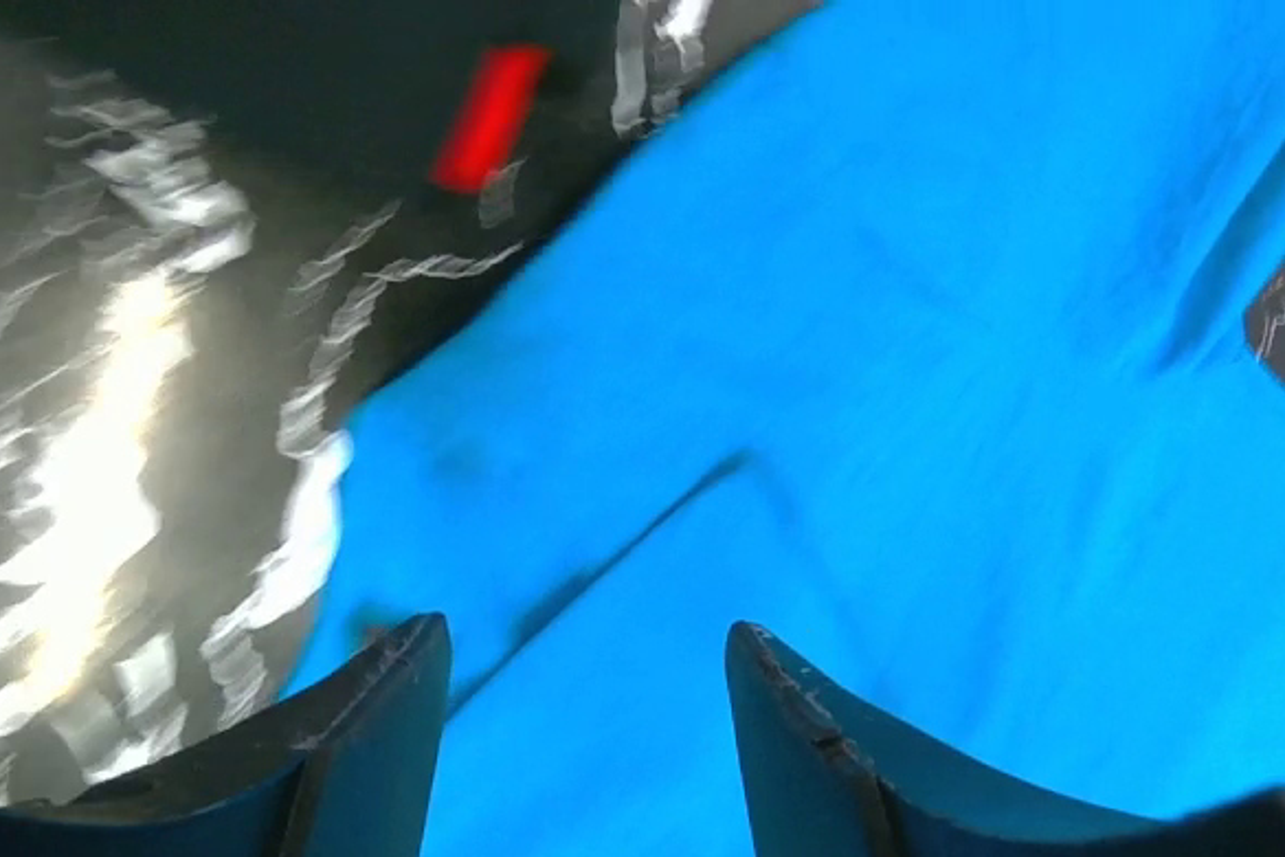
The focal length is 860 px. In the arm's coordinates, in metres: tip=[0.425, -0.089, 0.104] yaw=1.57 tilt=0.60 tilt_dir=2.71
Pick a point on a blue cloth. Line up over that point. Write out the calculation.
Blue cloth: at (934, 273)
Where the gripper would land: (498, 501)
Offset right in the image ~ 0.128 m
Offset up in the image ~ 0.060 m
Image right, in the arm's axes = (cos(yaw), sin(yaw)) = (cos(1.57), sin(1.57)) = (0.001, 1.000)
Image up, in the arm's axes = (-sin(yaw), cos(yaw)) = (-1.000, 0.001)
Move = offset right * image right + offset up * image up = 0.128 * (0.001, 1.000) + 0.060 * (-1.000, 0.001) = (-0.060, 0.128) m
New position = tip + move = (0.425, -0.089) + (-0.060, 0.128) = (0.365, 0.039) m
Distance to move = sqrt((-0.060)**2 + 0.128**2) = 0.141 m
Lined up to begin with (within 0.02 m)? 0.141 >= 0.02, so no
